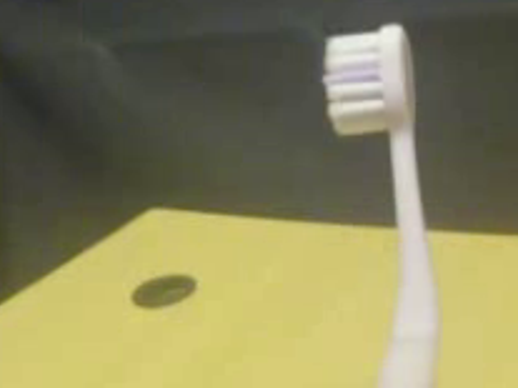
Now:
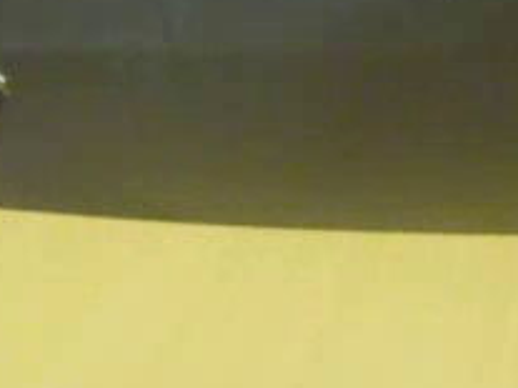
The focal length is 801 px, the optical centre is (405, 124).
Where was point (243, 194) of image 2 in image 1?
out of view
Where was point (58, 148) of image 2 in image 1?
[452, 151]
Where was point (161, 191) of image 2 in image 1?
out of view
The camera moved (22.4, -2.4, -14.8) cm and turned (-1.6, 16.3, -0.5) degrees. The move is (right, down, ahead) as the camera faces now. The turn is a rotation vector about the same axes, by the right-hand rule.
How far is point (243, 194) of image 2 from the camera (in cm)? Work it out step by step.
In image 1: out of view, so can't triangulate
Depth ≈ 77.0 cm
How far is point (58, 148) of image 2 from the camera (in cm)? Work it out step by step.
In image 1: (452, 151)
Lens distortion: too large to triangulate
Depth ≈ 81.5 cm
